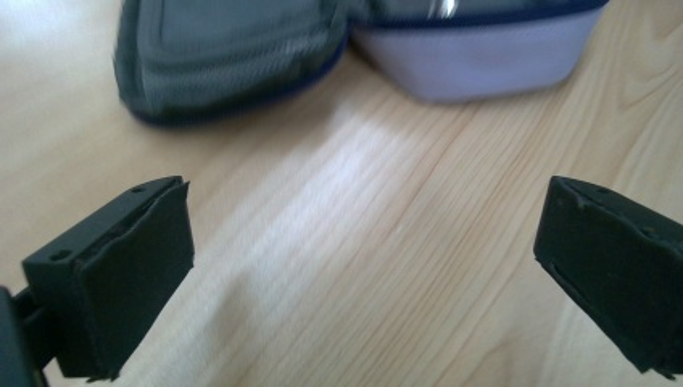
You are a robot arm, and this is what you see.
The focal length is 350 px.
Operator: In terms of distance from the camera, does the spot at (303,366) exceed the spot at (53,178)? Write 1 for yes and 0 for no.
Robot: 0
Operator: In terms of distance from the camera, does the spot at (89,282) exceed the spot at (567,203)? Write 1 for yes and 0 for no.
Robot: 0
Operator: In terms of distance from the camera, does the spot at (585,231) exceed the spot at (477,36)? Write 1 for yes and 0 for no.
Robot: 0
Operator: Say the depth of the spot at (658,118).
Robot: It's about 17.4 cm away.
